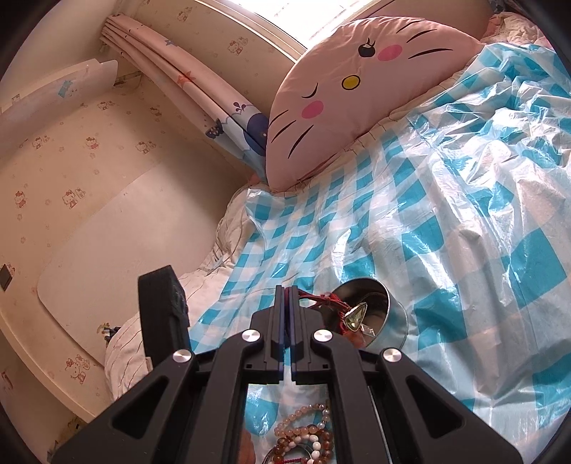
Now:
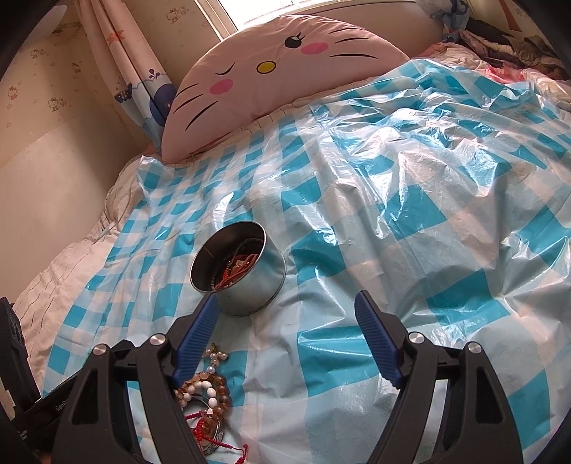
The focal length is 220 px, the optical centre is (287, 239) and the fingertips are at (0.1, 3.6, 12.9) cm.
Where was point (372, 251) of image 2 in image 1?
[493, 317]
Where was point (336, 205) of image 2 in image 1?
[460, 258]
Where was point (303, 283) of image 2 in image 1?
[423, 349]
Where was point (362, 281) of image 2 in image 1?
[480, 352]
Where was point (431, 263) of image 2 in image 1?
[546, 337]
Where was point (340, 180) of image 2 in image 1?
[463, 224]
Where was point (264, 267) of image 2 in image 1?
[386, 328]
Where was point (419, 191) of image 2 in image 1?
[541, 238]
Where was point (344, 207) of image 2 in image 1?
[469, 261]
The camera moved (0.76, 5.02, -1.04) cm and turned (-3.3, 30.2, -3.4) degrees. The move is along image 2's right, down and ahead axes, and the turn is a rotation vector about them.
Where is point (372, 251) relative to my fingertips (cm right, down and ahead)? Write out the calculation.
Same point in image 1: (493, 317)
Lens distortion: too large to triangulate
Estimated depth ~ 18.4 cm
Right of the camera ~ 7.5 cm
Down from the camera ~ 1.0 cm
From the fingertips = (right, down, depth) - fingertips = (7.5, 1.0, 18.4) - (0.1, 3.6, 12.9) = (7.4, -2.6, 5.5) cm
Between the fingers? no
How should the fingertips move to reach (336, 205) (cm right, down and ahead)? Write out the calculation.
Same point in image 1: (460, 258)
Lens distortion: too large to triangulate
Estimated depth ~ 23.2 cm
Right of the camera ~ 5.3 cm
Down from the camera ~ -3.7 cm
From the fingertips = (right, down, depth) - fingertips = (5.3, -3.7, 23.2) - (0.1, 3.6, 12.9) = (5.2, -7.3, 10.3) cm
Between the fingers? no
